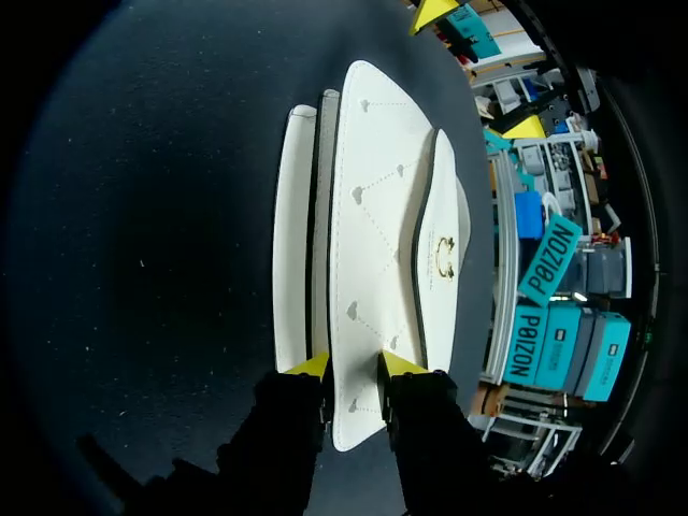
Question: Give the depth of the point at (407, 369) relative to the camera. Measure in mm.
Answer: 86 mm

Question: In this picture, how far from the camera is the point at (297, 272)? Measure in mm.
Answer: 133 mm

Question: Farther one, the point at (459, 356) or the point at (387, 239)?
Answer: The point at (459, 356)

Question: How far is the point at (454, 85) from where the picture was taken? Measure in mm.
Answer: 335 mm

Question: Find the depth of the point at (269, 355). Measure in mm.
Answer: 121 mm

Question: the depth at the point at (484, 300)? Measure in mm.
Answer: 380 mm

